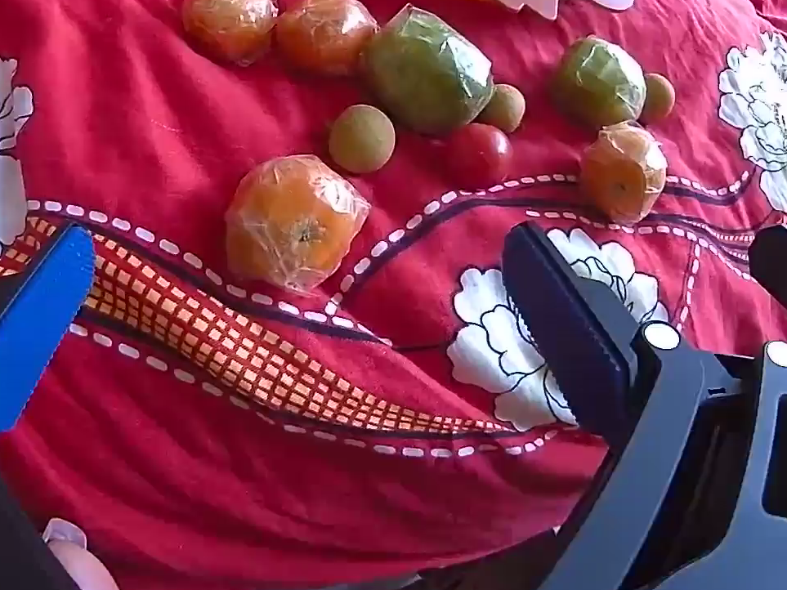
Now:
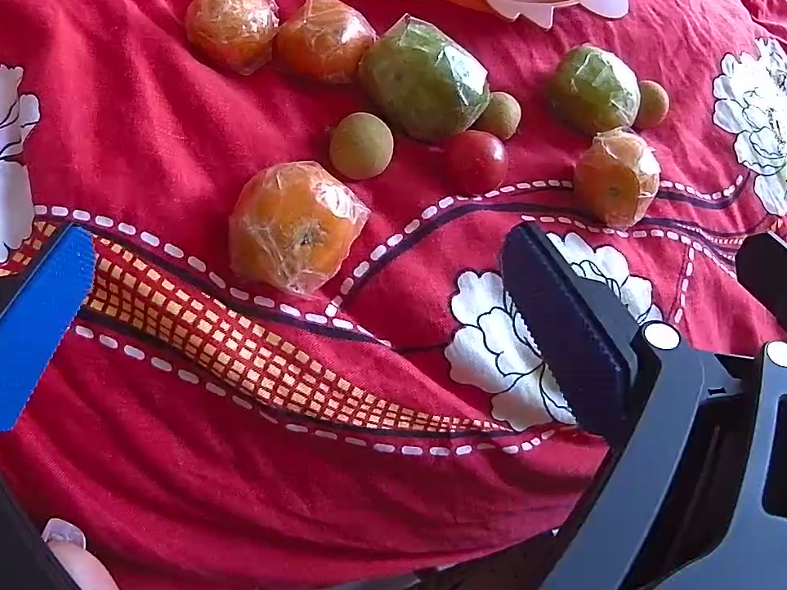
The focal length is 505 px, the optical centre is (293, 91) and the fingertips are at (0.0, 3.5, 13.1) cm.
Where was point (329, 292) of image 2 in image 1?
[329, 290]
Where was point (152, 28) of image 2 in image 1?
[148, 18]
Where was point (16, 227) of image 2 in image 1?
[9, 223]
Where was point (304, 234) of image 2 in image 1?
[302, 230]
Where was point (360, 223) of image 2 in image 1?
[361, 219]
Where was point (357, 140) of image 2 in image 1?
[358, 133]
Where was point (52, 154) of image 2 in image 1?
[45, 148]
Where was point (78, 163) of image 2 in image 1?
[71, 157]
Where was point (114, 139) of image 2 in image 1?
[108, 132]
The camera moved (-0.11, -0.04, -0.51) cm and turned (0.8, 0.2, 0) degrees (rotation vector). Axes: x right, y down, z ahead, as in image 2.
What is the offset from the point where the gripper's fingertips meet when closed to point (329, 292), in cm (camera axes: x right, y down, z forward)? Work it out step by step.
Same point in image 1: (329, 290)
Lens distortion: small
With the camera's turn undone = (329, 290) rotated by (-0.8, -0.2, 0) degrees = (327, 298)
Shift in y = 298 - 292 = 6 px, too small to triangulate
Depth: about 16.9 cm
Right of the camera: about 1.3 cm
Down from the camera: about 7.2 cm
From the fingertips = (right, down, depth) - fingertips = (1.3, 7.2, 16.9) - (0.0, 3.5, 13.1) = (1.3, 3.7, 3.8) cm
Between the fingers? no
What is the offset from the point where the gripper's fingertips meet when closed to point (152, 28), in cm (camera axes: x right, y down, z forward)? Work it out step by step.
Same point in image 1: (148, 18)
Lens distortion: small
With the camera's turn undone = (148, 18) rotated by (-0.8, -0.2, 0) degrees = (146, 25)
Shift in x = 146 - 152 = -6 px, too small to triangulate
Depth: about 21.4 cm
Right of the camera: about -6.2 cm
Down from the camera: about -2.8 cm
From the fingertips = (right, down, depth) - fingertips = (-6.2, -2.8, 21.4) - (0.0, 3.5, 13.1) = (-6.2, -6.3, 8.3) cm
Between the fingers? no
